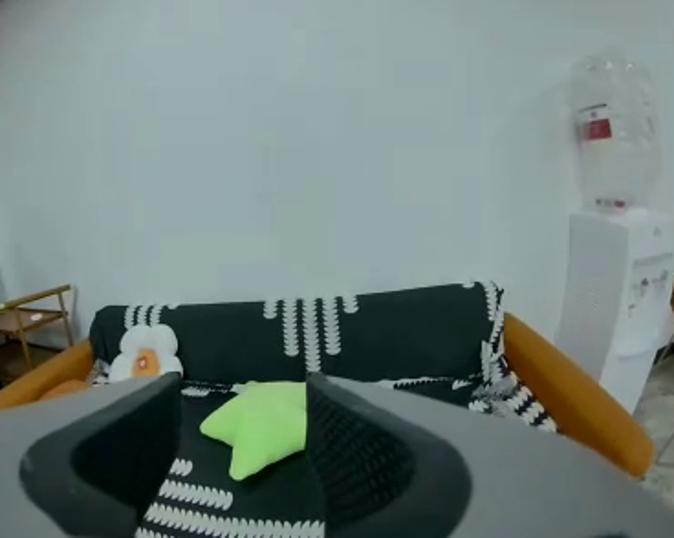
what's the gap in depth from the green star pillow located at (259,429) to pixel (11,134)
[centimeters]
8.9 cm

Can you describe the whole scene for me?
A sofa with orange arms stands against a plain pale wall, draped with a dark cover that has white patterns, and there are cushions on it. A white water dispenser with a clear bottle on top is to the right, and a wooden piece of furniture is at the far left. The dark and grey parts of a gripper fill the lower part of the view.

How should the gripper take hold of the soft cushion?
Gently, pinching a thick part of it.

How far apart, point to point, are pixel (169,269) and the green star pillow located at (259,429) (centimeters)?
65.8 cm

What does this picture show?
It shows a gripper's view of a covered sofa with cushions on it, beside a water dispenser in a room with a pale wall.

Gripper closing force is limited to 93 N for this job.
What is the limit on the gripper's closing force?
The closing force is limited to 93 N.

